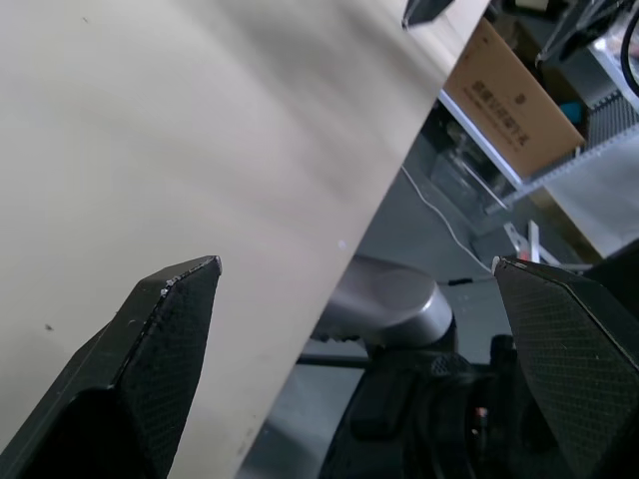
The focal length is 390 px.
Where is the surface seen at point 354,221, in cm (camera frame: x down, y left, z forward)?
(-1.0, -1.7, 20.9)

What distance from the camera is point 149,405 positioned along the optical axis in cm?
6.5

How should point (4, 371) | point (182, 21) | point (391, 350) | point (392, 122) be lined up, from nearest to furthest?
point (4, 371)
point (182, 21)
point (392, 122)
point (391, 350)

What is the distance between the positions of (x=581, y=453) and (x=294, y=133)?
7.06 inches

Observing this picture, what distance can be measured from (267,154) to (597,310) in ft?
0.506

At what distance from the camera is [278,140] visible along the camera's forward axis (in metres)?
0.200

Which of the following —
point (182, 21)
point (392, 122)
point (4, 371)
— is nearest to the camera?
point (4, 371)

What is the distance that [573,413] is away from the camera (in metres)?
0.070

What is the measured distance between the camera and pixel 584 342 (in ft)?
0.221

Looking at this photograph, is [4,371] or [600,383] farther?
[4,371]

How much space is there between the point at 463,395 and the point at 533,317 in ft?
0.833

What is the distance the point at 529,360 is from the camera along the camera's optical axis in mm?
86

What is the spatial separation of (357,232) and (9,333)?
0.148 metres

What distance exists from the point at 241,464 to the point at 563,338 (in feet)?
0.336

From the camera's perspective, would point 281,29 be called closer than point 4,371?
No

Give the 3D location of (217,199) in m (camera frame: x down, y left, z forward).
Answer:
(-0.016, 0.043, 0.161)

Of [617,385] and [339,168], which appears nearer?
[617,385]

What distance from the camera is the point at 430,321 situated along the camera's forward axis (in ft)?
1.271

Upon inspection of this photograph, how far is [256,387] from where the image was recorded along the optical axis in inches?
5.42

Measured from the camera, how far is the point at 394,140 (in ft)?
0.866

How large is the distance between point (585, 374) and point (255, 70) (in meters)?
0.201

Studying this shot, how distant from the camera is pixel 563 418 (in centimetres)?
7.3

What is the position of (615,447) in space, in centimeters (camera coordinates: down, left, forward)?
(3.2, -4.5, 6.1)
